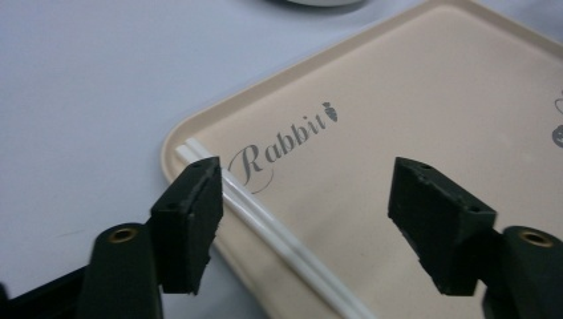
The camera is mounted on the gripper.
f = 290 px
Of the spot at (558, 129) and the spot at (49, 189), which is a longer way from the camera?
the spot at (558, 129)
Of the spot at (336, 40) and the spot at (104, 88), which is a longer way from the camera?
the spot at (336, 40)
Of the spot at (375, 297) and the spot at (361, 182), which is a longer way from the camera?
the spot at (361, 182)
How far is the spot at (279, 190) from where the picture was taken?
180 mm
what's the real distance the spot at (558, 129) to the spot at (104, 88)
365 mm
